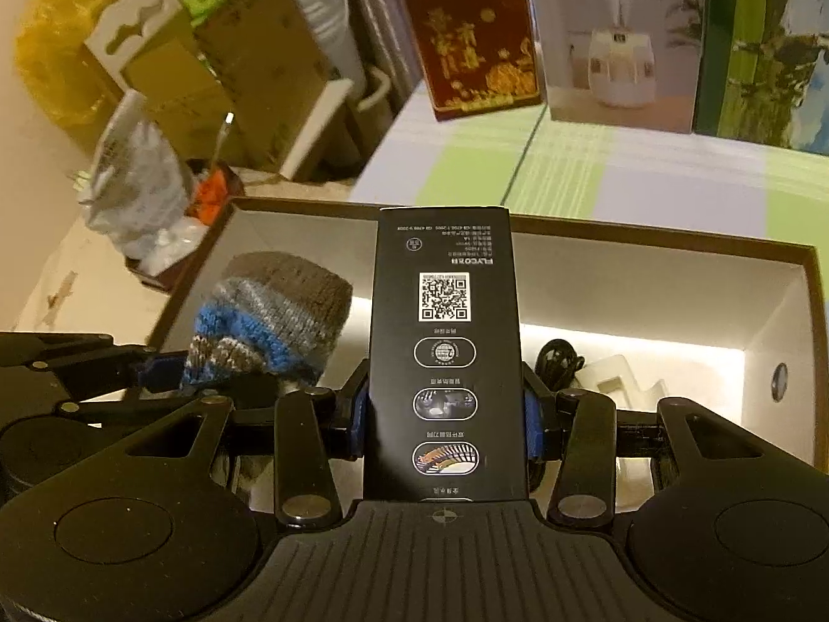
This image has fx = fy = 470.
Set the gripper width for the QR code near (443,299): how wide is it? A rough figure will do.
14 millimeters.
Find the distance between the cloth near (276,313) and the camera. A rough figure will do.
203 millimeters.
how far is it the cloth near (276,313) to the QR code near (443,299)
A rough figure will do.
111 millimeters.
